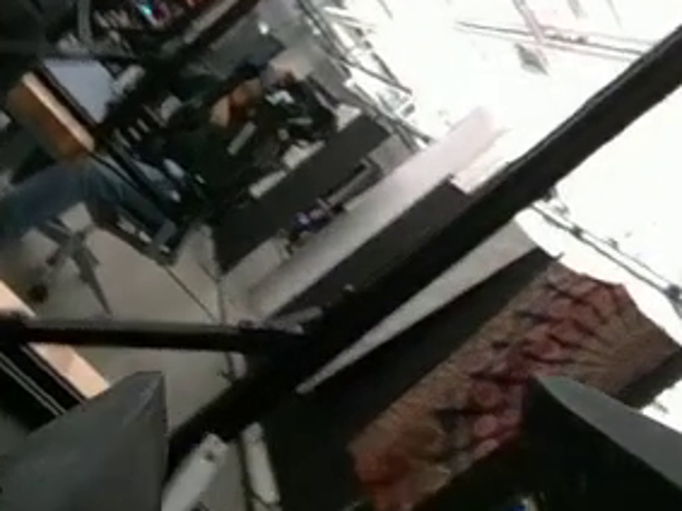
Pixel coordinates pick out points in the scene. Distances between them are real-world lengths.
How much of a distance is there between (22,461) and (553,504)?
0.202ft

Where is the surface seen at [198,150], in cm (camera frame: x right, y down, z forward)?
(-43.1, -31.4, 233.0)

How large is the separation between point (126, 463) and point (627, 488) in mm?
52

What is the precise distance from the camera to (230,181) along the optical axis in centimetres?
233.2

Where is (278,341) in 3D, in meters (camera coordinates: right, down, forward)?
(-0.060, 0.080, 0.729)

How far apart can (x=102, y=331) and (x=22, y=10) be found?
1.162ft

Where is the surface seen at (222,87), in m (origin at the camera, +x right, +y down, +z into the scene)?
(-0.365, -0.511, 2.382)

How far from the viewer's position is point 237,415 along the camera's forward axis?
29.17 inches

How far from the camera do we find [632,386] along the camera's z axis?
3309 millimetres

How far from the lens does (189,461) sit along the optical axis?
2.404 feet

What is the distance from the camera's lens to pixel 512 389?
3.614 m

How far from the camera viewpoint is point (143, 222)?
226.9 cm

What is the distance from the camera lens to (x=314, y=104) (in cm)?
231.0

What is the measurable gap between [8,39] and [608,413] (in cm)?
39.9

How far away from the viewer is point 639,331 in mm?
3521

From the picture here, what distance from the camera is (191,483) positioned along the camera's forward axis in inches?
28.21
